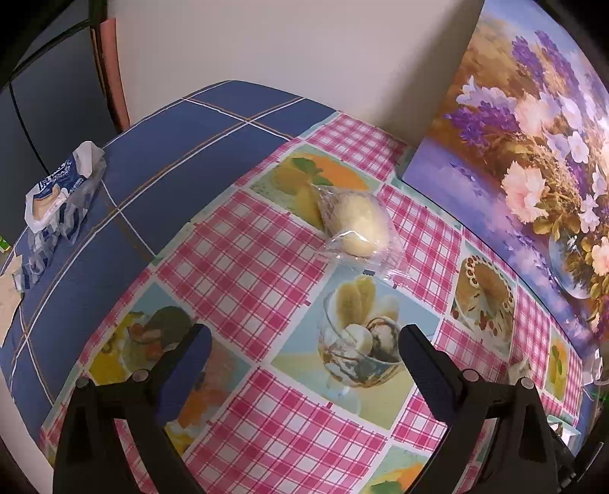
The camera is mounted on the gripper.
(1) Measure the straight-line distance from the spot at (239,277) to the spot at (275,245). Give it in centimeters. No need to be exact. Write numbers in words.
Solution: four centimetres
(2) Measure the straight-line distance from the spot at (187,378) to the spot at (318,286). Give it in centimeters. No need to be exact. Write numbers in words.
Solution: fourteen centimetres
(3) Measure the straight-line distance from the spot at (268,154) to the spot at (389,115). Give it in centimeters. No need to be exact. Write numbers in words.
Solution: twenty-three centimetres
(4) delta depth the spot at (268,154) vs the spot at (187,378), in centimeters? No need to be exact. Write numbers in words.
Solution: twenty centimetres
(5) What distance separates the spot at (389,115) from the camera, in centimeters? No need to be exact. Write numbers in words.
Solution: thirty-two centimetres
(6) how far away is the spot at (239,277) from the camera in this shot
Give it in centimeters. No need to be exact. Write numbers in words.
Solution: nineteen centimetres
(7) What's the depth of the spot at (275,245) in this frame, in centimeters? No need to be exact. Write numbers in words.
Solution: twenty-one centimetres
(8) What's the distance to the spot at (318,286) from the camera position, in centimeters? No need to be exact. Write numbers in words.
Solution: twenty centimetres
